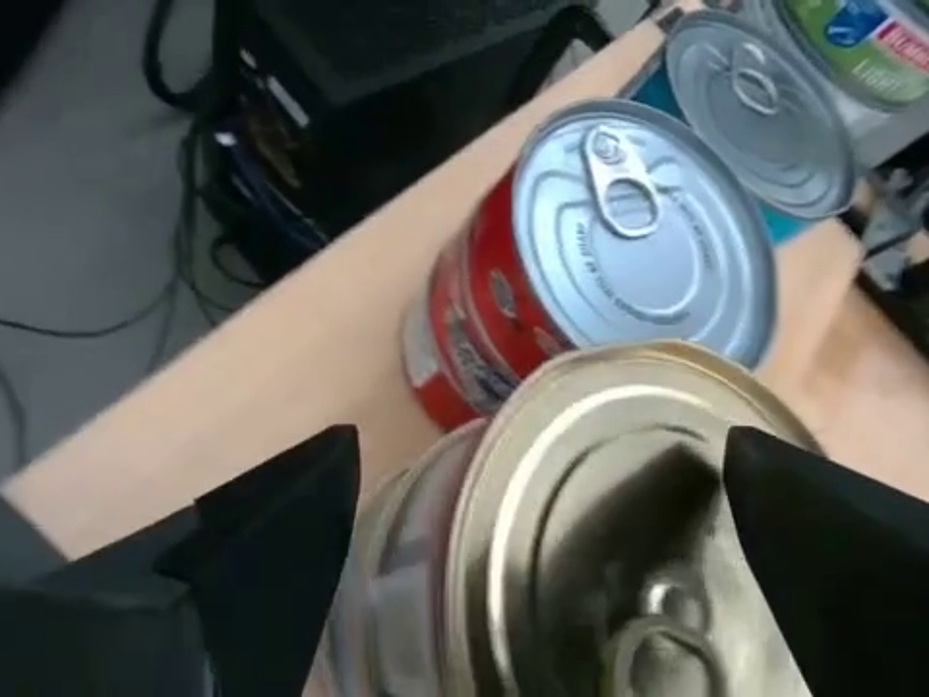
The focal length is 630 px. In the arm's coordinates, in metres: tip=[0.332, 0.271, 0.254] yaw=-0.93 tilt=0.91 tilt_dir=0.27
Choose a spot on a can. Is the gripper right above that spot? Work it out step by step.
Can: pixel (877, 39)
Where the gripper would land: (543, 462)
Error right in the image ≈ 0.143 m
Error up in the image ≈ 0.179 m
Image right, in the arm's axes = (cos(yaw), sin(yaw)) = (cos(-0.93), sin(-0.93)) = (0.598, -0.802)
Image up, in the arm's axes = (-sin(yaw), cos(yaw)) = (0.802, 0.598)
Move = error right * image right + error up * image up = 0.143 * (0.598, -0.802) + 0.179 * (0.802, 0.598) = (0.229, -0.008) m
New position = tip + move = (0.332, 0.271) + (0.229, -0.008) = (0.561, 0.263) m
Distance to move = sqrt(0.229^2 + (-0.008)^2) = 0.229 m
Lined up (within 0.02 m)? 0.229 >= 0.02, so no
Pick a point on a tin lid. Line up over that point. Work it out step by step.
Tin lid: pixel (641, 233)
Where the gripper would land: (543, 462)
Error right in the image ≈ 0.044 m
Error up in the image ≈ 0.076 m
Image right, in the arm's axes = (cos(yaw), sin(yaw)) = (cos(-0.93), sin(-0.93)) = (0.598, -0.802)
Image up, in the arm's axes = (-sin(yaw), cos(yaw)) = (0.802, 0.598)
Move = error right * image right + error up * image up = 0.044 * (0.598, -0.802) + 0.076 * (0.802, 0.598) = (0.087, 0.010) m
New position = tip + move = (0.332, 0.271) + (0.087, 0.010) = (0.419, 0.281) m
Distance to move = sqrt(0.087^2 + 0.010^2) = 0.088 m
Lined up already (within 0.02 m)? 0.088 >= 0.02, so no
